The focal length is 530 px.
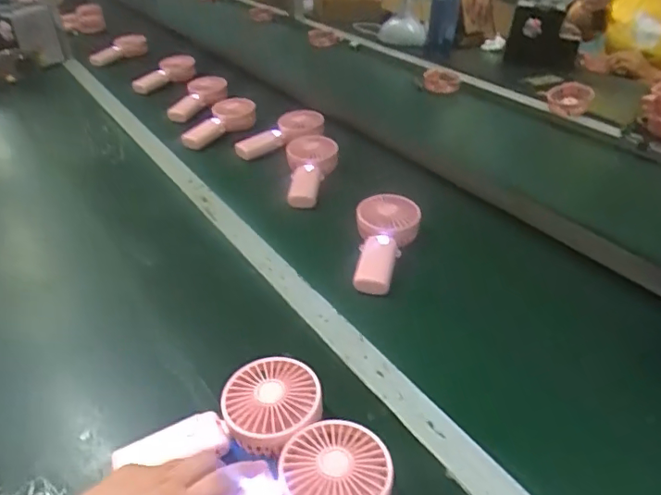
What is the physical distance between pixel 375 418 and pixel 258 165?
2.096ft

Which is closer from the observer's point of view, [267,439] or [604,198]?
[267,439]

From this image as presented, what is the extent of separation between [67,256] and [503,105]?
1.083 meters

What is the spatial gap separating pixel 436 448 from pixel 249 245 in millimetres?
381

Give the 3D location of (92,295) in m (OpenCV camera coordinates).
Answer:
(-0.597, 0.120, 1.322)

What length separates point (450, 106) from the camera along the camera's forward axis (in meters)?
1.269

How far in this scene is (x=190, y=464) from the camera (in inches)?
15.88

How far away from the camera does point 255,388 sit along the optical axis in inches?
18.51

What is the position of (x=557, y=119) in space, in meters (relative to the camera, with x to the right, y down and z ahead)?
(0.478, -0.269, 1.125)

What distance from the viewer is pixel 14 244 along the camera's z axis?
1290mm

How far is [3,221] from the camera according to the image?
4.127 feet

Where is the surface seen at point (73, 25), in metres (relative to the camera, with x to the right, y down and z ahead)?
(-0.826, -0.715, 1.686)

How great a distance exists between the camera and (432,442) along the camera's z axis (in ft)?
1.597

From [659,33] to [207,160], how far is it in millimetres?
1167

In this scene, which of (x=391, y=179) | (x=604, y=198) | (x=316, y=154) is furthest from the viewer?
(x=604, y=198)

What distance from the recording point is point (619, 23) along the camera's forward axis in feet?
4.503

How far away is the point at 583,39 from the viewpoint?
1404 millimetres

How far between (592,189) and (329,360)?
823 mm

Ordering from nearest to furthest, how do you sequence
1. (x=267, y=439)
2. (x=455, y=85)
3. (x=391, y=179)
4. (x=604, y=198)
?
(x=267, y=439), (x=391, y=179), (x=604, y=198), (x=455, y=85)

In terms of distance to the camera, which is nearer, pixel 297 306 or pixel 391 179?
pixel 297 306

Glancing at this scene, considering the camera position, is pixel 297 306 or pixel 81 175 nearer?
pixel 297 306

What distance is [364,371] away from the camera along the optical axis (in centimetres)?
55.2

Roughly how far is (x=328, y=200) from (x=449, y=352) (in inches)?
20.22
